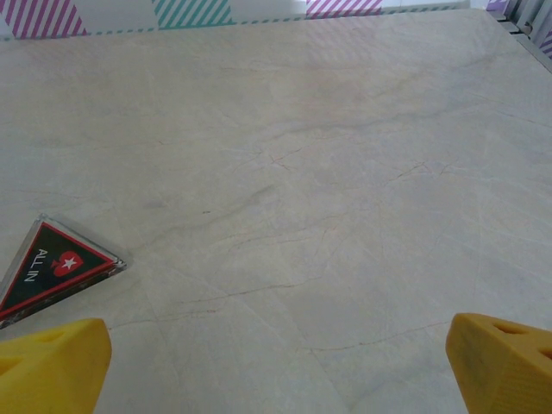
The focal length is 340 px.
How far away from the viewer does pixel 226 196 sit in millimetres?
216

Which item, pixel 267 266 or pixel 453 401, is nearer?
pixel 453 401

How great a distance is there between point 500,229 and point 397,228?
0.058 metres

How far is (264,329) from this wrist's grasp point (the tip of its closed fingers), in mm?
73

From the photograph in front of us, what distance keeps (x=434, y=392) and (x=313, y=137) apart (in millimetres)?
172

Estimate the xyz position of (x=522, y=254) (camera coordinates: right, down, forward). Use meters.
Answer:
(0.134, 0.025, 0.180)

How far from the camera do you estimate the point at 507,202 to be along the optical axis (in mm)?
202

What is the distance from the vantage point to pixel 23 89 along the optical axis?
31.2cm

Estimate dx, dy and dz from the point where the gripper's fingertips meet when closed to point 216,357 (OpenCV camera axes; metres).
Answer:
(-0.027, 0.033, 0.062)

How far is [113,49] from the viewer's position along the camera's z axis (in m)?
0.353

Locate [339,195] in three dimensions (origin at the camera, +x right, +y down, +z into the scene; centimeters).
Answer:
(4.2, -0.8, 21.2)

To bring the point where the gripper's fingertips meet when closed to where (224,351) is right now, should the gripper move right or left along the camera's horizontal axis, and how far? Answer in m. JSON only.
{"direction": "left", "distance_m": 0.023}

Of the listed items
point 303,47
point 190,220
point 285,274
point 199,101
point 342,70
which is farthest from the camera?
point 303,47

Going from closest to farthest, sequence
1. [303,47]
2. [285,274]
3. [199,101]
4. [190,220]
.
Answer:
[285,274] < [190,220] < [199,101] < [303,47]

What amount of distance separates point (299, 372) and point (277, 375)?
0.010 metres

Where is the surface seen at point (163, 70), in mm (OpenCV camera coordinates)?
(-103, -131, 321)

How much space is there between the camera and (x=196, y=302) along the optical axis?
0.172 metres

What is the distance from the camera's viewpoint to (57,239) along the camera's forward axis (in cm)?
19.1

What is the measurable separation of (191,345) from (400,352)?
0.096 metres

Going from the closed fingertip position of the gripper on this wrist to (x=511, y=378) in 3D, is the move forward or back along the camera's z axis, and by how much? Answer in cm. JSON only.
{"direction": "back", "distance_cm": 2.3}

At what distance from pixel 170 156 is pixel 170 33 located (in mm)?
206

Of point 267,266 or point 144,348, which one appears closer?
point 144,348

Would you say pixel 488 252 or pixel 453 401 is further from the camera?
pixel 488 252

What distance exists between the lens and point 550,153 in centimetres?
22.6

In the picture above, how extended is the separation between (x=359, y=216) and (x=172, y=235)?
0.362ft

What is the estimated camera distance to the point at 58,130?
0.269 metres

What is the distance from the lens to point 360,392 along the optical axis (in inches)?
5.64
